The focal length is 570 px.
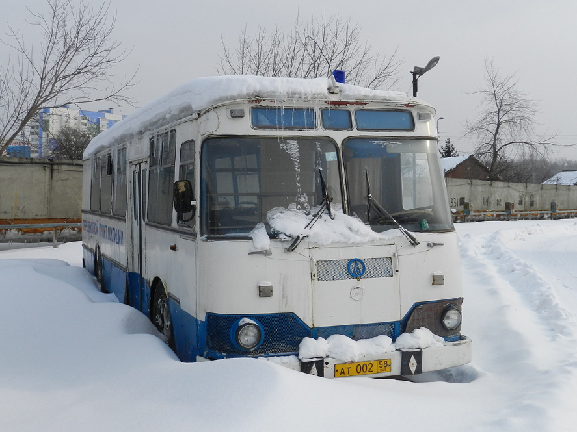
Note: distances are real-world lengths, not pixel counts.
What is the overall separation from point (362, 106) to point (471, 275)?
7.10 metres

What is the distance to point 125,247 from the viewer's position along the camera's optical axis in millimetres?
7992

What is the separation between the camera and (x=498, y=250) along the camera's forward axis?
50.7 feet

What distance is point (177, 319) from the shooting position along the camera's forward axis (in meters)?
5.55

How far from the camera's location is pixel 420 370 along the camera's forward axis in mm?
4877

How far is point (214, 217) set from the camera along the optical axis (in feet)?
15.4

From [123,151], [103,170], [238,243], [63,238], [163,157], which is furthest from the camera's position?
[63,238]

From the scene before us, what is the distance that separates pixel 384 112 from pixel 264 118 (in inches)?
44.2

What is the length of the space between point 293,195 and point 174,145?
153 centimetres

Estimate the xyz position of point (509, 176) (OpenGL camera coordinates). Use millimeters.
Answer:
(23307, 4183, -60040)

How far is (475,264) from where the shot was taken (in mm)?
12577

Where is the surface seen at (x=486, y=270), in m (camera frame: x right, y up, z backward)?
(4.07, -1.12, -11.68)

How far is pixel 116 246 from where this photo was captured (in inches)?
345

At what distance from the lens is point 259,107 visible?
4.78 meters

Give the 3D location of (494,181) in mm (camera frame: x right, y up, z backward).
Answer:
(15664, 2620, -43277)

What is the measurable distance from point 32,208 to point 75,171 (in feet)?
6.91

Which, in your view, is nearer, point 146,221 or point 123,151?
point 146,221

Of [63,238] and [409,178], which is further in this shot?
[63,238]

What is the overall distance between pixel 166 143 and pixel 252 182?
1.65 meters

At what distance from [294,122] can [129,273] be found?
409cm

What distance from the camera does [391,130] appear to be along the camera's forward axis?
5127 mm

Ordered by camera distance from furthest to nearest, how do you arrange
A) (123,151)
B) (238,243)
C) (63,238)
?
(63,238)
(123,151)
(238,243)

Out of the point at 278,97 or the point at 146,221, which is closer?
the point at 278,97
